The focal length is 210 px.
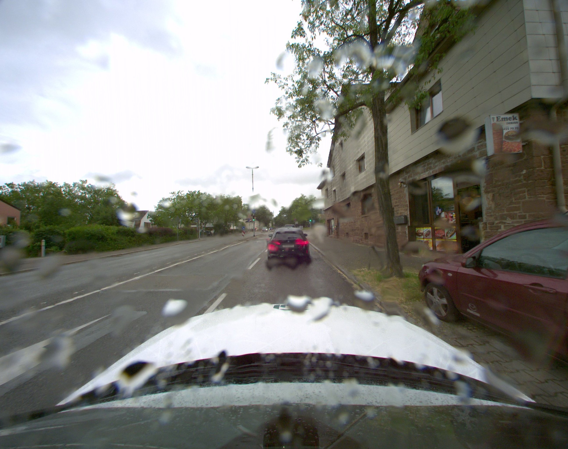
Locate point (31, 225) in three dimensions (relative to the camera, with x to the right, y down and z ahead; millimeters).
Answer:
(-39934, 420, 33078)

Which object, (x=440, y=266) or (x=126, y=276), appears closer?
(x=440, y=266)

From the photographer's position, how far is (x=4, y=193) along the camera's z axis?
48295mm

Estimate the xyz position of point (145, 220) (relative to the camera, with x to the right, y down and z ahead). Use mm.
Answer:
(-43160, -827, 64569)

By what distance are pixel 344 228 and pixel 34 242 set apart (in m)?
23.6

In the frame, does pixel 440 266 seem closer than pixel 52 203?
Yes

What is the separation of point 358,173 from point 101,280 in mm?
14148

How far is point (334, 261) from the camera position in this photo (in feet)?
28.8

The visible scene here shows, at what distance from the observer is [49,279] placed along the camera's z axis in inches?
280

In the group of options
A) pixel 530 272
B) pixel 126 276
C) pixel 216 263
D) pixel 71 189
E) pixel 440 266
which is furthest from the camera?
pixel 71 189

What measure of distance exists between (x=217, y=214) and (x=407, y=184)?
5048cm

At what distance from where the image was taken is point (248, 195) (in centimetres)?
3136

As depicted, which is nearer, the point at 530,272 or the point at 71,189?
the point at 530,272

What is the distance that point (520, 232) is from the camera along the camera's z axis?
6.98 feet

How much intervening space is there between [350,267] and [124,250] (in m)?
19.2

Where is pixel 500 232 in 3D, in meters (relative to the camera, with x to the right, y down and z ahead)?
(2.36, 0.11, 2.36)

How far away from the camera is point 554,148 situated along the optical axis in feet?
14.9

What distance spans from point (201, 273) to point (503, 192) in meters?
8.85

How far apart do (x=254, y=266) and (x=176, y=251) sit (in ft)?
30.3

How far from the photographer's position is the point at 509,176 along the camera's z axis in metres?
5.08

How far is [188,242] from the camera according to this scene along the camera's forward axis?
26.0 metres

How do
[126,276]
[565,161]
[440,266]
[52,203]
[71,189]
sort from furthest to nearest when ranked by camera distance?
1. [71,189]
2. [52,203]
3. [126,276]
4. [565,161]
5. [440,266]

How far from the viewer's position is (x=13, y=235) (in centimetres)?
1589
